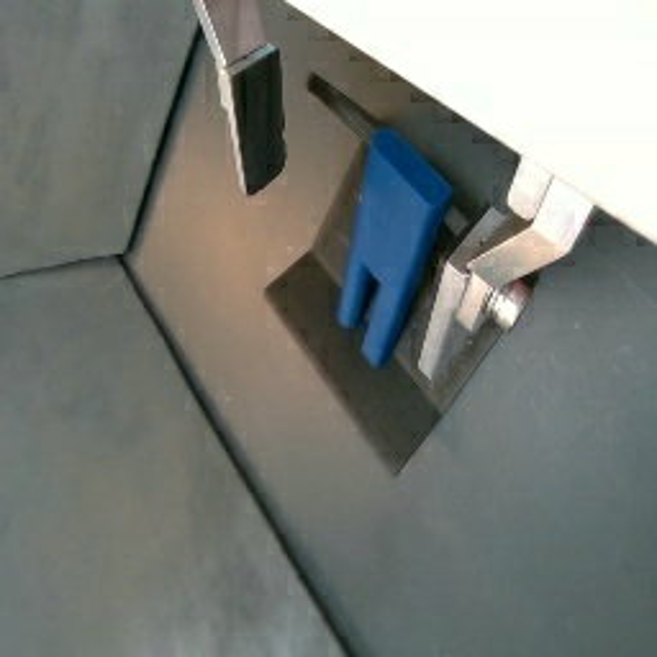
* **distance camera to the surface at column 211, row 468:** 0.33 m
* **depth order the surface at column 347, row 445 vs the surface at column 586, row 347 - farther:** The surface at column 347, row 445
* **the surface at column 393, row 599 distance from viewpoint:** 0.27 m
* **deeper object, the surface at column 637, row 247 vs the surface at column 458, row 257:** The surface at column 637, row 247
